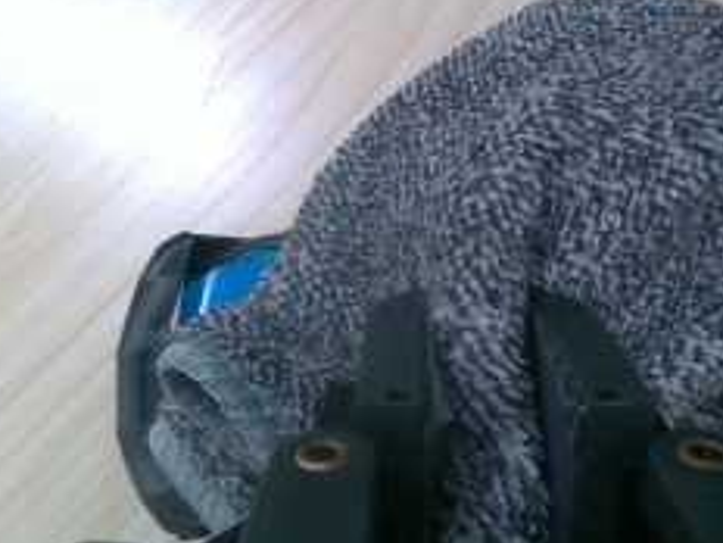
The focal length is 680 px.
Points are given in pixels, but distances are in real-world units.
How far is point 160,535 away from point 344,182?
0.095 meters

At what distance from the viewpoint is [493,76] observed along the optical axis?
123mm

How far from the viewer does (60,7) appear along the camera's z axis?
28.3 centimetres

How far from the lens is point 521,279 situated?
91 millimetres

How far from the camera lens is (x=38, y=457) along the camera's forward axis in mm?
177

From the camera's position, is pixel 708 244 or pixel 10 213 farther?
pixel 10 213

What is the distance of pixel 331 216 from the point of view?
0.119 meters

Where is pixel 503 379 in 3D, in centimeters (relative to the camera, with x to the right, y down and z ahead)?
(1.8, 1.4, 8.4)

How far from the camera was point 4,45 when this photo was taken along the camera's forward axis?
279 millimetres

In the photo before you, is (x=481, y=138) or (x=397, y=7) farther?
(x=397, y=7)

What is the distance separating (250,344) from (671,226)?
0.206 ft

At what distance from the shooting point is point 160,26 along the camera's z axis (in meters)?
0.261

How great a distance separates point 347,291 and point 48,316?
0.128 meters

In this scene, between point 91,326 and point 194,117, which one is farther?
point 194,117

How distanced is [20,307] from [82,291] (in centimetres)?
2.0

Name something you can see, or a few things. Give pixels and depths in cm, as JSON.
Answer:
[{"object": "grey terry cloth", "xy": [690, 166], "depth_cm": 9.3}]

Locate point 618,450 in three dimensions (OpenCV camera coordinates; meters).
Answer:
(0.028, 0.019, 0.069)

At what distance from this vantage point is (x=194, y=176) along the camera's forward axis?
216 mm
